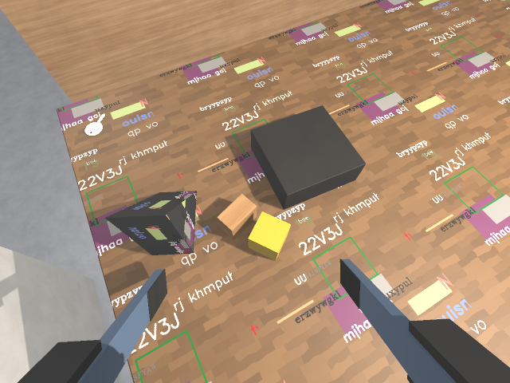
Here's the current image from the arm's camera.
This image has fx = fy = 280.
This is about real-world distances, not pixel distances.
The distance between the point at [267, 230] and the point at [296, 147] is 12.7 centimetres.
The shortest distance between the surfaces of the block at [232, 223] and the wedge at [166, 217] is 3.4 centimetres.
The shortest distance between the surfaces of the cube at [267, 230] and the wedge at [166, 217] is 7.2 centimetres.
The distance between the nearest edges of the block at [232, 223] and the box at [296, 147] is 3.9 centimetres.
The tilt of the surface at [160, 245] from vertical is 0°.
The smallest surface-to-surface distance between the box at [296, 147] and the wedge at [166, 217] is 10.2 centimetres.
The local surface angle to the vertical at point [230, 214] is 90°.
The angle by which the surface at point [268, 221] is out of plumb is 90°.
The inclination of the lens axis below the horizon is 62°.
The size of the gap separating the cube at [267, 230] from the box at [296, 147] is 3.1 centimetres.
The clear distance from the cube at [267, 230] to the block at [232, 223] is 1.1 centimetres.
